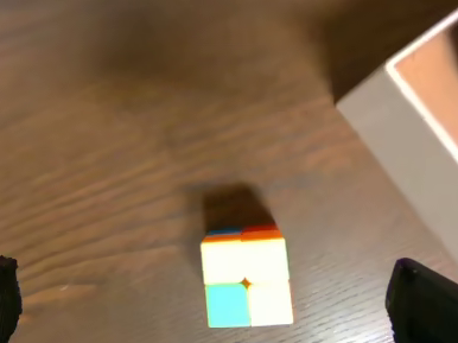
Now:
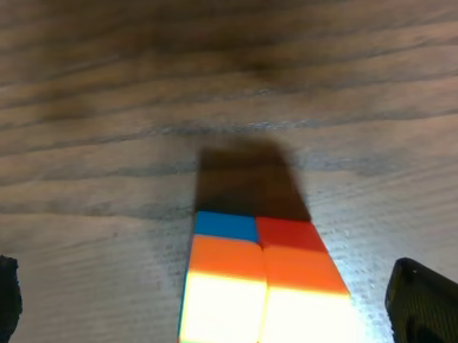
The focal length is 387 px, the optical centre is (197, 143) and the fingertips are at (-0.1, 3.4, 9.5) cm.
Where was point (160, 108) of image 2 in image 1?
[177, 177]
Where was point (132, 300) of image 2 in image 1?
[180, 302]
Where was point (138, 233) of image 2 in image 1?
[177, 254]
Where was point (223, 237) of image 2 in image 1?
[220, 235]
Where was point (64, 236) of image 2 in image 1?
[135, 265]
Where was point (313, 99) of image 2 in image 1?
[258, 154]
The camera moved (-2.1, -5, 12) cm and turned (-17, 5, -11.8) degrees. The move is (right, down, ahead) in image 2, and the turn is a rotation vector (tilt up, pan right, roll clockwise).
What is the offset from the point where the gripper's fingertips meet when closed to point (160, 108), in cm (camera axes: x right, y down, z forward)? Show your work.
Same point in image 1: (177, 177)
Lens distortion: small
Without the rotation = (177, 177) rotated by (17, -5, 11.8) degrees = (147, 53)
Disparity in y = 53 - 108 = -55 px
Pixels from centre = 53 - 143 = -90 px
Depth = (focal length * move down - pixels from centre * move ahead) / disparity = (387 * (-5) - (-90) * 12) / (-55) = (-1935 - (-1080)) / (-55) = -855 / (-55) = 15.5 cm
Right of the camera = (x - centre x) * depth / focal length = (160 - 197) * 15.5 / 387 = -1.5 cm
Down from the camera = (y - centre y) * depth / focal length = (108 - 143) * 15.5 / 387 = -1.4 cm
Offset = (right, down, depth) - fingertips = (-1.5, -1.4, 15.5) - (-0.1, 3.4, 9.5) = (-1.4, -4.8, 6.0) cm
Between the fingers? no
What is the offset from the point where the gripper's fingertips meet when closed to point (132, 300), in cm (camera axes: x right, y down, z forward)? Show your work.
Same point in image 1: (180, 302)
Lens distortion: small
Without the rotation = (180, 302) rotated by (17, -5, 11.8) degrees = (129, 171)
Disparity in y = 171 - 300 = -129 px
Pixels from centre = 171 - 143 = 28 px
Depth = (focal length * move down - pixels from centre * move ahead) / disparity = (387 * (-5) - 28 * 12) / (-129) = (-1935 - 336) / (-129) = -2271 / (-129) = 17.6 cm
Right of the camera = (x - centre x) * depth / focal length = (132 - 197) * 17.6 / 387 = -3.0 cm
Down from the camera = (y - centre y) * depth / focal length = (300 - 143) * 17.6 / 387 = 7.1 cm
Offset = (right, down, depth) - fingertips = (-3.0, 7.1, 17.6) - (-0.1, 3.4, 9.5) = (-2.9, 3.7, 8.1) cm
Between the fingers? no
